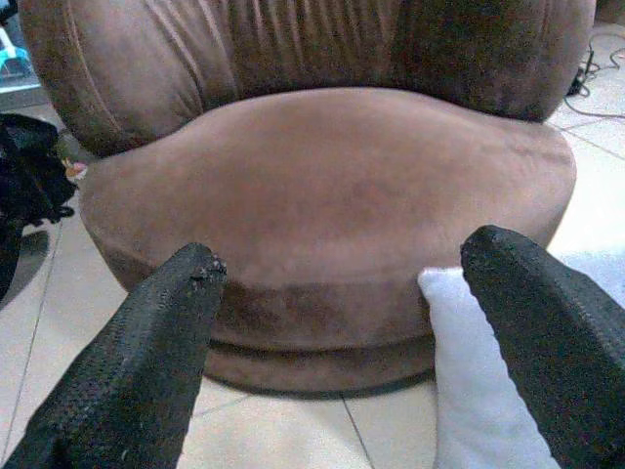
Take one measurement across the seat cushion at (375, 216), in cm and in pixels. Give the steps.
Real span ≈ 66.6 cm
Edge pixels: (89, 230), (564, 208)
Span in pixels = sqrt((564 - 89)^2 + (230 - 208)^2) = 476 px
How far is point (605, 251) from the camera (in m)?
0.468
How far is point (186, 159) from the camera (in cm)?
58.5
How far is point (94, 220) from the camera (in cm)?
55.3
